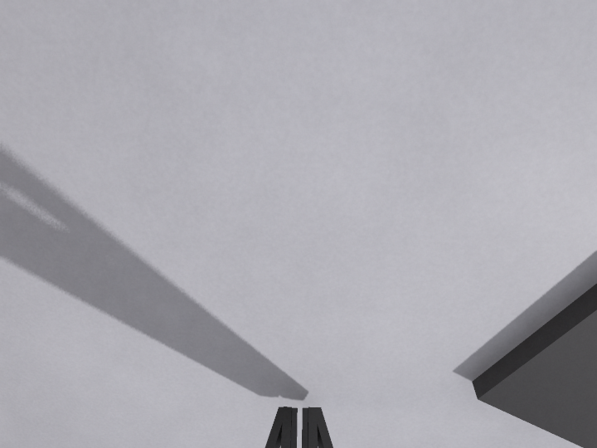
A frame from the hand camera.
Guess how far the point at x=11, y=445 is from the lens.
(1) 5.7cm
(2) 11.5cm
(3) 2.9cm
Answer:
(2)
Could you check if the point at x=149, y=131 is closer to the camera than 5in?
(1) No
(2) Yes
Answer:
(2)
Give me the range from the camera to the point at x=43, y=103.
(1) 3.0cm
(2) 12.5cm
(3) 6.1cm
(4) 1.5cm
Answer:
(3)
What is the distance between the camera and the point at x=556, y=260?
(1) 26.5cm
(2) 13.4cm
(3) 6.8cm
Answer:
(3)
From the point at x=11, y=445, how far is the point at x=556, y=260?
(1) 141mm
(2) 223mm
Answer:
(1)
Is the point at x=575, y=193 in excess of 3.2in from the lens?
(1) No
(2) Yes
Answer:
(1)
